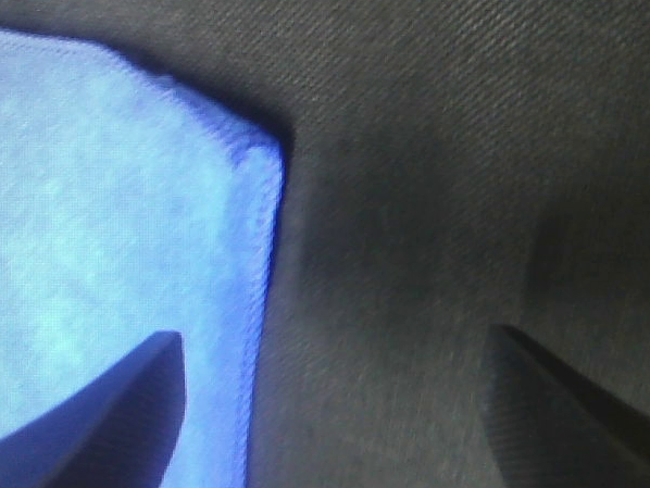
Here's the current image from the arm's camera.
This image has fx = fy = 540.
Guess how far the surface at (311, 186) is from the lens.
~14.7 centimeters.
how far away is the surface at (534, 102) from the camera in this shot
~12.8 centimeters.
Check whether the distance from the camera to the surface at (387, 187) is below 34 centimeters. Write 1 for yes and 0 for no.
1
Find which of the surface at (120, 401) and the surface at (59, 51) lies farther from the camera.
The surface at (59, 51).
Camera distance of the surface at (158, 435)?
~10.5 centimeters.
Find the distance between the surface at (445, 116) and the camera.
~13.4 centimeters.
